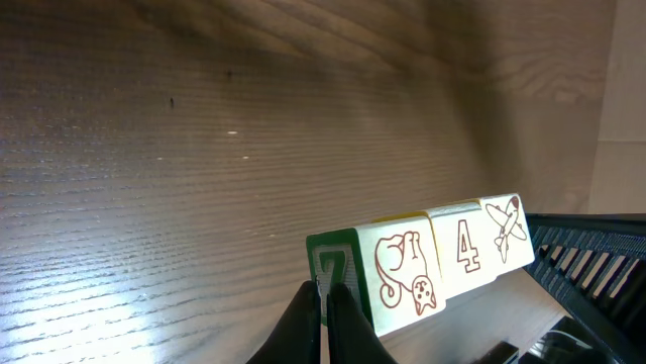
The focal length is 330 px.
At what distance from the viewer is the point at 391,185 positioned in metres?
0.299

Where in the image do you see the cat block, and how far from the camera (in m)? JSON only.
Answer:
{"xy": [405, 268], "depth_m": 0.096}

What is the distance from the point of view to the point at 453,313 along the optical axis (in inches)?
16.01

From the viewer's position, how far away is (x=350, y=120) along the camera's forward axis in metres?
0.259

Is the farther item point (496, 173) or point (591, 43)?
point (591, 43)

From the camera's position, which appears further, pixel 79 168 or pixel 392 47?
pixel 392 47

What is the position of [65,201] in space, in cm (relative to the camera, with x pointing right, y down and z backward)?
(-12.5, 0.9, -15.6)

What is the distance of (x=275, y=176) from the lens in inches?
8.83

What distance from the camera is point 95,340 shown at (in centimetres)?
17.2

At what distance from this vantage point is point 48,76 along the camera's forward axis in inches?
5.75

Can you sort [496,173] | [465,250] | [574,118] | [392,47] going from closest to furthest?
[465,250]
[392,47]
[496,173]
[574,118]

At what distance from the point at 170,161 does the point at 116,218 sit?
0.131 ft

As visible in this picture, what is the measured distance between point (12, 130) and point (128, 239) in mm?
70

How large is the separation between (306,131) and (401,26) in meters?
0.132

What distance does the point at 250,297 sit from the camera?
0.741ft

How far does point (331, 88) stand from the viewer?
0.800 feet

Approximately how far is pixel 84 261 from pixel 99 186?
0.127ft

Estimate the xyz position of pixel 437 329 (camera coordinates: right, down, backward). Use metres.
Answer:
(0.133, 0.174, -0.388)
